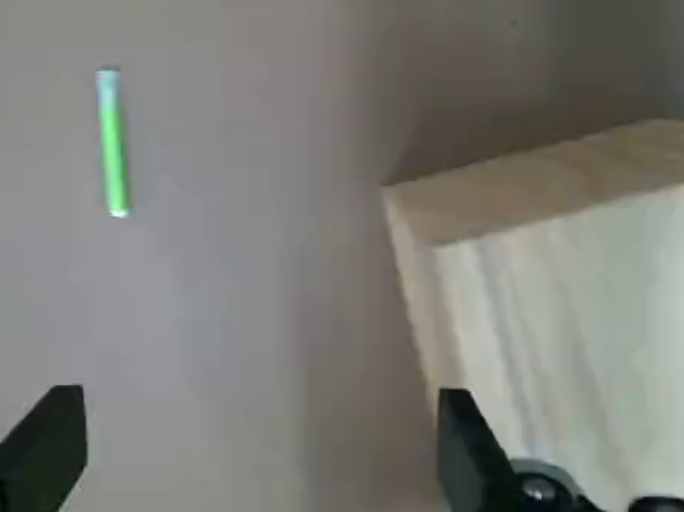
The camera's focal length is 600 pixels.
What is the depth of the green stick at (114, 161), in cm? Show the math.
Actual span ≈ 13.4 cm
Edges: (109, 68), (118, 216)
Span in the image = √((118 - 109)² + (216 - 68)²) = 148 px
Distance = focal length × actual span / span in the image = 600 × 13.4 / 148 = 54.3 cm
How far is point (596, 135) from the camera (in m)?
0.541
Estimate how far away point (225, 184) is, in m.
0.555
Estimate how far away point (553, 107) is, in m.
0.546
